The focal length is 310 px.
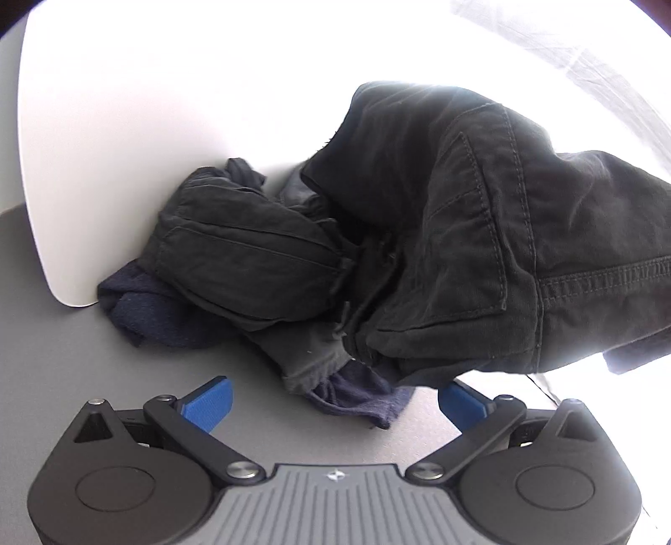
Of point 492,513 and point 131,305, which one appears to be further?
point 131,305

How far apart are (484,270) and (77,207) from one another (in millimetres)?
314

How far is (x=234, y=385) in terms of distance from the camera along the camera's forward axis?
302mm

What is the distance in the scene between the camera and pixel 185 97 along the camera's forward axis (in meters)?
0.221

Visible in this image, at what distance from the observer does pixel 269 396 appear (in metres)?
0.309

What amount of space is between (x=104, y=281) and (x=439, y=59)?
21.43 inches

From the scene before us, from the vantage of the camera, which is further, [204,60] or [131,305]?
[131,305]

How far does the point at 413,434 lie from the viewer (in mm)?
338

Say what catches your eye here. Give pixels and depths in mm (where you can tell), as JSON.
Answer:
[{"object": "navy knit", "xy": [143, 315], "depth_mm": 266}, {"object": "white board", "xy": [147, 105], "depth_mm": 197}, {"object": "black trousers", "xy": [260, 268], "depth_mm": 240}, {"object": "flat grey table", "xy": [63, 327]}]

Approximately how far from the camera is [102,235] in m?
0.250

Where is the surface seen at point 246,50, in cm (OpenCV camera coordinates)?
(-8.7, -24.9, 22.8)

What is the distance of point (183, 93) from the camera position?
21.7 cm

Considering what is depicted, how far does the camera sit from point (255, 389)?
1.012 ft

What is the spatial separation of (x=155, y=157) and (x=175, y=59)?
0.099 metres

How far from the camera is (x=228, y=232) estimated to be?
0.795 ft

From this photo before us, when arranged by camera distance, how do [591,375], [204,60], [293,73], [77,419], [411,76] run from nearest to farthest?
1. [77,419]
2. [204,60]
3. [293,73]
4. [411,76]
5. [591,375]

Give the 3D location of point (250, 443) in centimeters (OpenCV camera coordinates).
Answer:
(-8.0, 13.5, 26.8)

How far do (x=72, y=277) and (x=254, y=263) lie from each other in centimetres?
20.9
